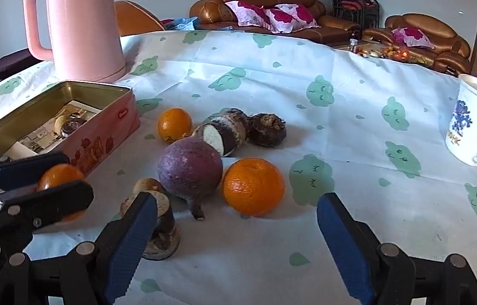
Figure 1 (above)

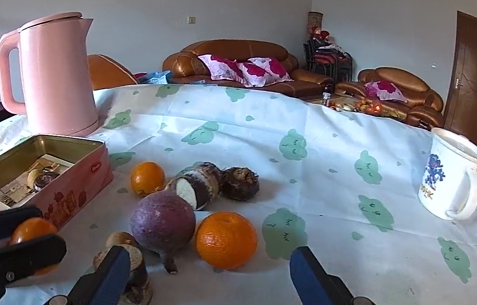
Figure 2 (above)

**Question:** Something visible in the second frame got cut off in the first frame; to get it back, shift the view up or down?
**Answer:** up

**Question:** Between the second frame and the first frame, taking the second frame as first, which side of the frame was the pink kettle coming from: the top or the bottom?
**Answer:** the bottom

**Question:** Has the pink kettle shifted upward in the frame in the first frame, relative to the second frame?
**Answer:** yes

